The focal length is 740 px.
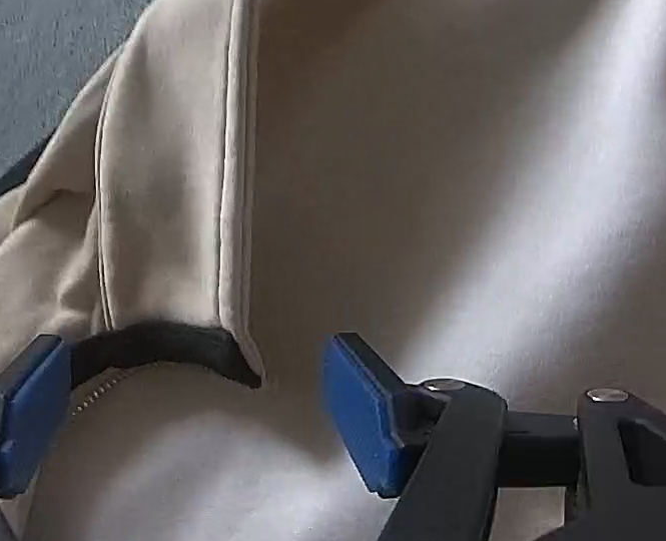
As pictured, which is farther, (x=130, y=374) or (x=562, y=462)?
(x=130, y=374)

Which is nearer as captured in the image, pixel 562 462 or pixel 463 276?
pixel 562 462

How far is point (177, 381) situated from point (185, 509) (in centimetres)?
3.6

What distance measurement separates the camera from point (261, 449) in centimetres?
18.5

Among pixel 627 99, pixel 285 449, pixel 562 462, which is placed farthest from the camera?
pixel 285 449

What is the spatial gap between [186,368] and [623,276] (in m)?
0.11

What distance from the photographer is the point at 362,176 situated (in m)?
0.18

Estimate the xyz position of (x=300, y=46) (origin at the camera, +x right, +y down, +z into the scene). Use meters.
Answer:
(-0.007, -0.057, 0.185)

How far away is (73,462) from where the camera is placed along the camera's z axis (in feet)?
0.69

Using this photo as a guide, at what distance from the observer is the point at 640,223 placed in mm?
148

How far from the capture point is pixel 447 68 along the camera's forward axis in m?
0.17

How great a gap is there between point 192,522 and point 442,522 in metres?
0.14

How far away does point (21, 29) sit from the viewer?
0.28 meters

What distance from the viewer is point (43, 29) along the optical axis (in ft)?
0.90

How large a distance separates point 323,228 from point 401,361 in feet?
0.12

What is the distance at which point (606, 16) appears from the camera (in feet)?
0.49

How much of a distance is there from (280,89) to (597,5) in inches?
3.23

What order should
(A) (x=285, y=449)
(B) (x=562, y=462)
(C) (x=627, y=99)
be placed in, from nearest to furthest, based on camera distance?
(B) (x=562, y=462), (C) (x=627, y=99), (A) (x=285, y=449)

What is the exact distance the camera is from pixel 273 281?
186 mm

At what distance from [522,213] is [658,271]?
0.03m

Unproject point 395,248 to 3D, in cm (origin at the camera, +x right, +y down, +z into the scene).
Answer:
(1.4, -0.5, 17.3)

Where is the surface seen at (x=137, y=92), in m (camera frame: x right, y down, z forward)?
(-0.047, -0.043, 0.172)
